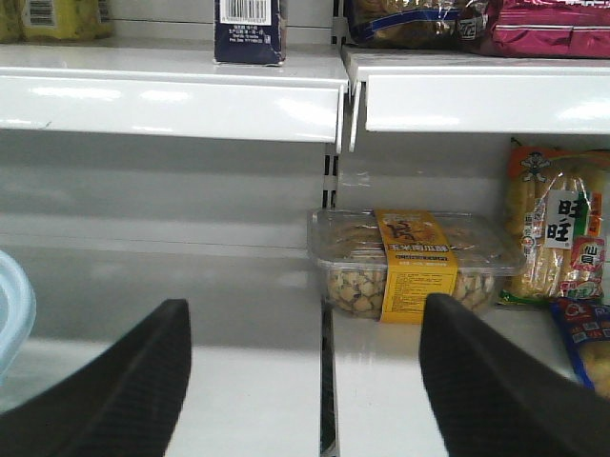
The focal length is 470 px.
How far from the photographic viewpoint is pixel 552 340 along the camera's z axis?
0.526 m

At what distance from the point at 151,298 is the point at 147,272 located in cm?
6.5

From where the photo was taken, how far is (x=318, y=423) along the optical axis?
41.8 centimetres

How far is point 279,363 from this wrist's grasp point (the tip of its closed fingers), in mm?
390

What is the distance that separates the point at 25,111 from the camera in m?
0.257

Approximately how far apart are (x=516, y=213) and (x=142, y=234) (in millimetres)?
505

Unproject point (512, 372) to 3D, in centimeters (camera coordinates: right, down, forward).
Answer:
(3.5, 2.8, 8.2)

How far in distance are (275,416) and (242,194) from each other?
1.038ft

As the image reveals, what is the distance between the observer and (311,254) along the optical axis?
0.529 metres

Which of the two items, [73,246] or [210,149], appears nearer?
[210,149]

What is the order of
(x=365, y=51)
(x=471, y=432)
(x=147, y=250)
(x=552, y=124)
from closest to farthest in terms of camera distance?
(x=471, y=432)
(x=552, y=124)
(x=365, y=51)
(x=147, y=250)

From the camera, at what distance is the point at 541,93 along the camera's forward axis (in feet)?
0.775

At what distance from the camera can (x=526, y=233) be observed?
57.1cm

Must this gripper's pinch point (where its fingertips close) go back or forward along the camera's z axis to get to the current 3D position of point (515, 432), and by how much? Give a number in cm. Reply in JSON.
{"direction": "back", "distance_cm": 4.6}

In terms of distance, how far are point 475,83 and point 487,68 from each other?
11mm

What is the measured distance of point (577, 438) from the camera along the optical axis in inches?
2.43

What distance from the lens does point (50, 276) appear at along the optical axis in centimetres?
62.6

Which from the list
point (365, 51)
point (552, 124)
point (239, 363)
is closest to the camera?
point (552, 124)

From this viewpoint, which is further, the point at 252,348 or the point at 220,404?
the point at 252,348

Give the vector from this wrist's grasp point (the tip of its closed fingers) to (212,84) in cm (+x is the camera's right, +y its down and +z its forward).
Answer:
(-5.0, -9.8, 13.2)

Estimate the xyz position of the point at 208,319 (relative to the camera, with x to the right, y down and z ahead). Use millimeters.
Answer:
(-115, 127, 554)

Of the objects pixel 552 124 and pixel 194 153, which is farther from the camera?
pixel 194 153

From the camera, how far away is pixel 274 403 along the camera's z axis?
17.25 inches

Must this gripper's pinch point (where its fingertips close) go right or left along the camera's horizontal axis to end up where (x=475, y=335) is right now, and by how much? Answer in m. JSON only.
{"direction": "right", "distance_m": 0.034}

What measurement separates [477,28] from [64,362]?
49.2cm

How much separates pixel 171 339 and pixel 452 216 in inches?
22.54

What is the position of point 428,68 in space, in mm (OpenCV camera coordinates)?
(62, -73, 241)
